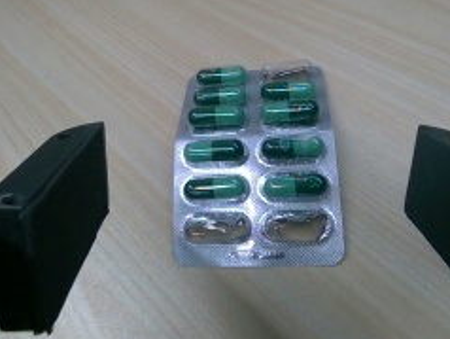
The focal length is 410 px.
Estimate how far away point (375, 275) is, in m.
0.128
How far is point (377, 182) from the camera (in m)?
0.144
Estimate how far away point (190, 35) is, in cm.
19.6
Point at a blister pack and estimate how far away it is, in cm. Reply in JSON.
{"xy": [256, 163], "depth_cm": 14.4}
